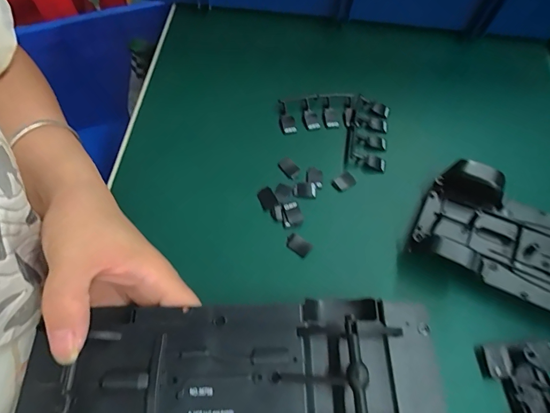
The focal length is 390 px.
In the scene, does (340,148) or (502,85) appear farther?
(502,85)

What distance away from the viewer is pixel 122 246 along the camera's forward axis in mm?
199

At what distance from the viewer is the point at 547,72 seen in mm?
333

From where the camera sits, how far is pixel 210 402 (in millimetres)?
174

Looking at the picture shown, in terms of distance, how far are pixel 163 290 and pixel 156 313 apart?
0.011m

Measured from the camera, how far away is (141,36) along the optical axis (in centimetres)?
99.2

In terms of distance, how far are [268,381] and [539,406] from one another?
15.8cm

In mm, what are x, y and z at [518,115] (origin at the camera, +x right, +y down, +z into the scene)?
(245, -92, 388)

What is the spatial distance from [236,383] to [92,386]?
6.5cm

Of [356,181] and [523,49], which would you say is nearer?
[356,181]

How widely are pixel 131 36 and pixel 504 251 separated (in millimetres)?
1032

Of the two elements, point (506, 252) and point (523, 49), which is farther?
point (523, 49)

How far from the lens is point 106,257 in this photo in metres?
0.191

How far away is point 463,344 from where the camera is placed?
0.767 feet

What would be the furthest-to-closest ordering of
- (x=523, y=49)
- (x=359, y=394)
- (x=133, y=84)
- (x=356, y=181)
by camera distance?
(x=133, y=84) → (x=523, y=49) → (x=356, y=181) → (x=359, y=394)

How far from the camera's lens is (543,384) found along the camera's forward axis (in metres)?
0.219

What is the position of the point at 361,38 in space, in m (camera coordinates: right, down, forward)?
(0.086, -0.168, 0.388)

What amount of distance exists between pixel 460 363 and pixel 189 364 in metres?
0.160

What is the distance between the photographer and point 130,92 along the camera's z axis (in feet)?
3.688

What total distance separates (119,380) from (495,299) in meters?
0.215

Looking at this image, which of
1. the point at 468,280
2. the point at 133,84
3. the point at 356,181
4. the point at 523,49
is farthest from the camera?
the point at 133,84

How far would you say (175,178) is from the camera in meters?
0.609

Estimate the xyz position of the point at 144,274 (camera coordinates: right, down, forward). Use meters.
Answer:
(-0.066, 0.034, 0.195)
